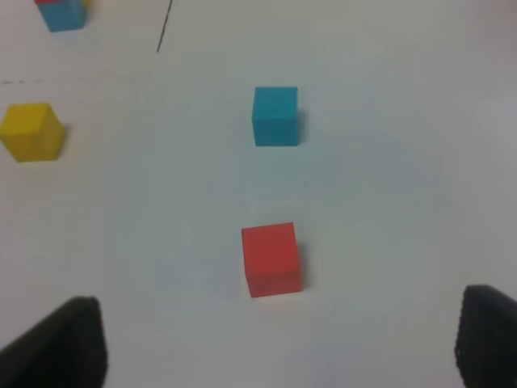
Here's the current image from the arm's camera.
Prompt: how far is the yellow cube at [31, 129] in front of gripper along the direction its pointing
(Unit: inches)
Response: 13.8in.

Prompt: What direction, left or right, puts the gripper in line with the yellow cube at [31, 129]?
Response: Easy: left.

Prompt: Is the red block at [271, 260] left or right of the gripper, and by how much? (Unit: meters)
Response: Around 0.012m right.

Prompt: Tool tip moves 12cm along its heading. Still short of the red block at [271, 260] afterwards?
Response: Yep

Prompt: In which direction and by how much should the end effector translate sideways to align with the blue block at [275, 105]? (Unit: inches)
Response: That's 0.9in right.

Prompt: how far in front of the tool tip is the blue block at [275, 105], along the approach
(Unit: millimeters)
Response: 348mm.

